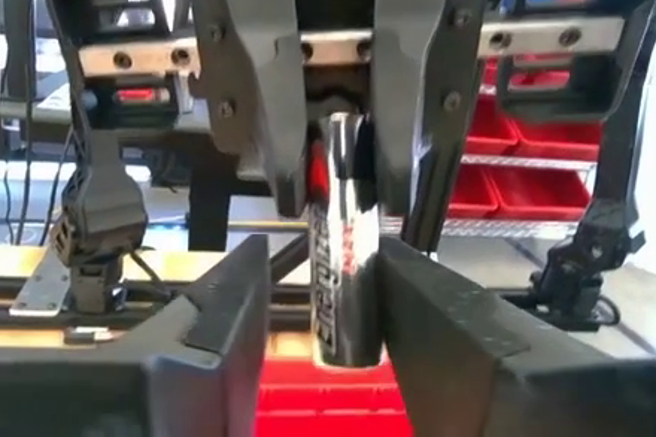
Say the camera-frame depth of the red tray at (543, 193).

243 cm

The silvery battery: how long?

5 cm

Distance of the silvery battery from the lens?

10 cm

